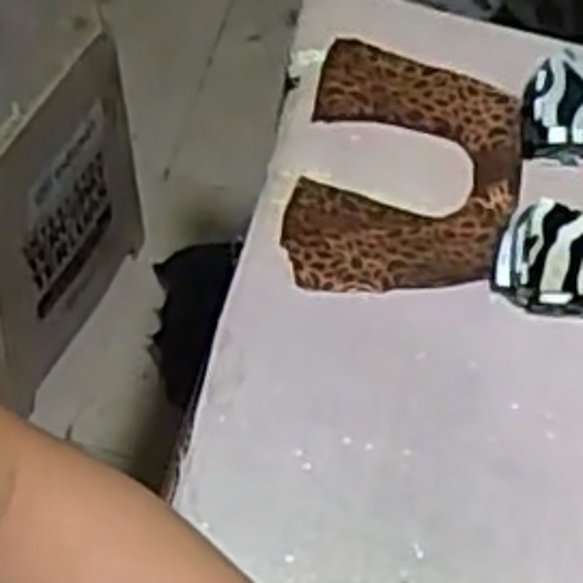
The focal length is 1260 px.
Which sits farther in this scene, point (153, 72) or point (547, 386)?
point (153, 72)

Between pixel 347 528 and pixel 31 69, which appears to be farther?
pixel 31 69

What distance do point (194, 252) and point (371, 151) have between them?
74.3 centimetres

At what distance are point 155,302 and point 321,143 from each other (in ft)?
2.444

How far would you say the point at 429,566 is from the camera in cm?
62.3

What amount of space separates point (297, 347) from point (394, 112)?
171 mm

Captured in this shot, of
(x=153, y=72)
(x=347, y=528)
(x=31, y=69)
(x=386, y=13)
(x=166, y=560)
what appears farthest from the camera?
(x=153, y=72)

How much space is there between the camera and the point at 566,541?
63.7 centimetres

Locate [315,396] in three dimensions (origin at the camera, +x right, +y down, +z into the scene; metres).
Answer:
(0.012, 0.056, 0.667)

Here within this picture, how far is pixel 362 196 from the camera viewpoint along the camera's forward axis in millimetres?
738

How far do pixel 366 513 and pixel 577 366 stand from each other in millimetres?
149

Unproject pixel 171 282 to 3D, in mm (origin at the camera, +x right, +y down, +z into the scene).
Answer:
(-141, -10, 1476)

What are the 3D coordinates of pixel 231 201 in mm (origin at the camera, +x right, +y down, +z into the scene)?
(-74, -110, 1564)

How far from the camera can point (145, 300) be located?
1483 mm

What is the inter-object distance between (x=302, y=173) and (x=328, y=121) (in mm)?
43

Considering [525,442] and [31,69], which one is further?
[31,69]

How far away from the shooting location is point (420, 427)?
26.24 inches

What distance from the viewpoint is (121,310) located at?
1.481m

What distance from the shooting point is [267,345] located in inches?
26.69

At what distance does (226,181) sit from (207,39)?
0.253 meters

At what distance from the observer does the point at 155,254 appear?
5.130ft

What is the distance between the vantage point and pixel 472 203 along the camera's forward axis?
731 mm

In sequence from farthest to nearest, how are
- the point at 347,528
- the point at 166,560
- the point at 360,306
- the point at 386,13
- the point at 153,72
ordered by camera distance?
the point at 153,72 → the point at 386,13 → the point at 360,306 → the point at 347,528 → the point at 166,560
